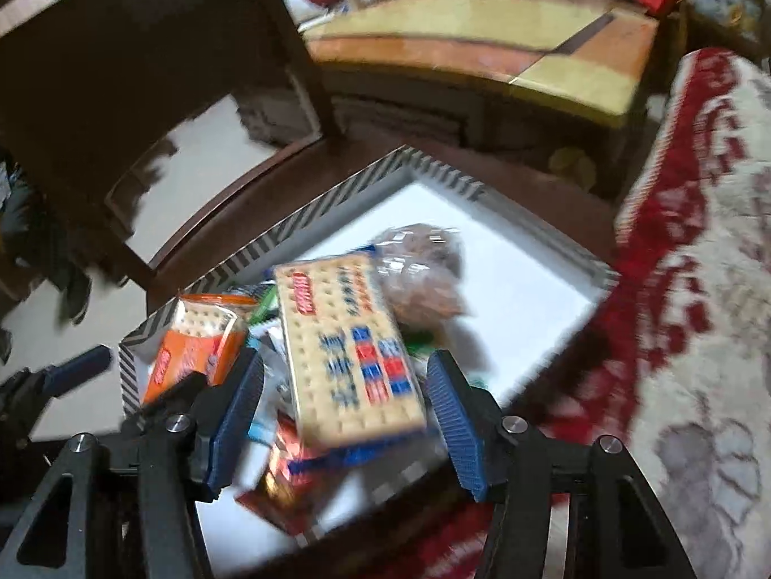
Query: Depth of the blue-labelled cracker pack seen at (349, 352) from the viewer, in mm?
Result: approx. 162 mm
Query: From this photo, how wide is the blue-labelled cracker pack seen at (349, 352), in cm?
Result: approx. 5.6 cm
